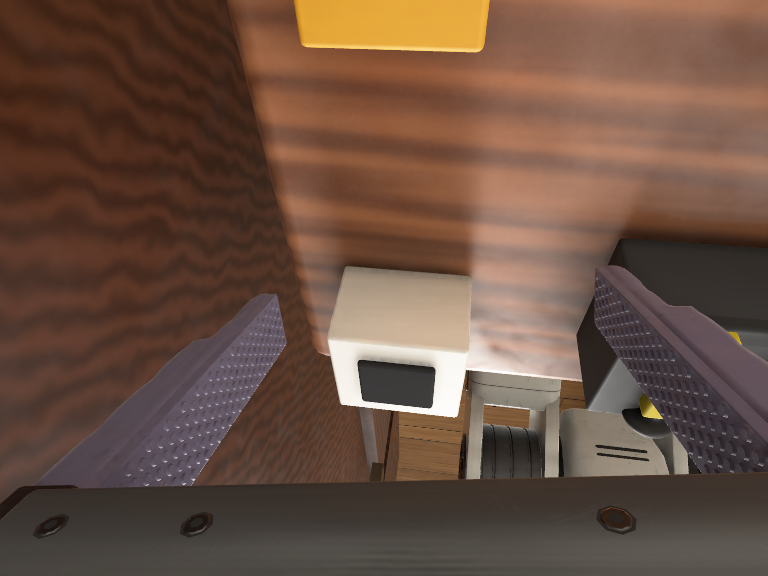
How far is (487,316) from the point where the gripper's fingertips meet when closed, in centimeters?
9.7

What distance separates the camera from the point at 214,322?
358mm

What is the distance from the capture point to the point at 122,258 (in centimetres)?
25.0

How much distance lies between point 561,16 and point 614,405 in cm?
18.4

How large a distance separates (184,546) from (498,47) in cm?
17.7

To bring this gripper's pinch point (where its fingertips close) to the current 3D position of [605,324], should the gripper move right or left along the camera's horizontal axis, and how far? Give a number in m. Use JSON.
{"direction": "right", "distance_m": 0.062}

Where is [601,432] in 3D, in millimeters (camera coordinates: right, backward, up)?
(287, -658, -191)

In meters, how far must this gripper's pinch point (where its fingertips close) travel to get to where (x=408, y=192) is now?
0.059

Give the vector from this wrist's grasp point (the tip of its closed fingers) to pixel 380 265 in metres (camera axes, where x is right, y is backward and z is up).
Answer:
(-0.022, -0.066, 0.021)

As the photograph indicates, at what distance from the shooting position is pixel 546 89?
7.35 inches

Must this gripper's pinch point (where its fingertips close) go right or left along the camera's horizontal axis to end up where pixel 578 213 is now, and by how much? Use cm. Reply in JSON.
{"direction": "right", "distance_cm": 6.9}

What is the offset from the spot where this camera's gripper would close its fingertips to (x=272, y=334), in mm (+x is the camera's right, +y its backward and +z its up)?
(-65, 3, -11)

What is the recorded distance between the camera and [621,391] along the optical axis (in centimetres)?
24.4

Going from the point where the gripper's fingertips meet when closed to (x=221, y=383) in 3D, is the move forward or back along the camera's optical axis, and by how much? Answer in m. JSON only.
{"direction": "back", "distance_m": 0.051}

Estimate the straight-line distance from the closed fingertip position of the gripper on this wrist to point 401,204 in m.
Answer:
0.059

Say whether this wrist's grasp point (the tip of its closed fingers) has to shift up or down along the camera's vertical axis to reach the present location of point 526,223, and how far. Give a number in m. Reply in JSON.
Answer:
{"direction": "up", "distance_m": 0.039}

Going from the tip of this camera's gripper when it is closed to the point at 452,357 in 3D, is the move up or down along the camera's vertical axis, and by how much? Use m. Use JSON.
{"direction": "down", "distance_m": 0.025}

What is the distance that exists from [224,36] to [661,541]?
0.369 m

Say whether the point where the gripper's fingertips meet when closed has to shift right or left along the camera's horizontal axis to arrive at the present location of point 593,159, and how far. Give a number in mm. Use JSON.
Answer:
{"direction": "right", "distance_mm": 67}

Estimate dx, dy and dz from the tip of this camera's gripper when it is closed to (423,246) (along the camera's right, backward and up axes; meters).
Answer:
(0.001, -0.051, 0.030)
